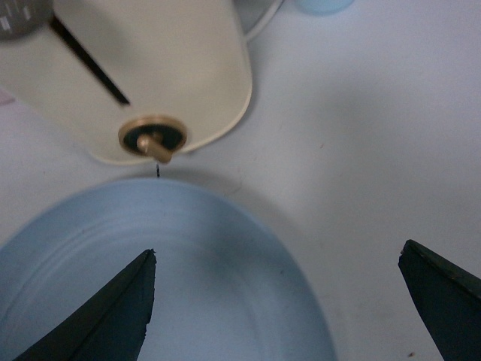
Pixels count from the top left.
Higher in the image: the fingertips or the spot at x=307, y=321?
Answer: The fingertips.
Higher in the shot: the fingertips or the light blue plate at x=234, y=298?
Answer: The fingertips.
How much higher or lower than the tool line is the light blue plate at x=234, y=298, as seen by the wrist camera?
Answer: Down 71 millimetres.
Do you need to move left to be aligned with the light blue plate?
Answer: Yes.
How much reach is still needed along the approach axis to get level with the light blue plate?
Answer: 38 millimetres.
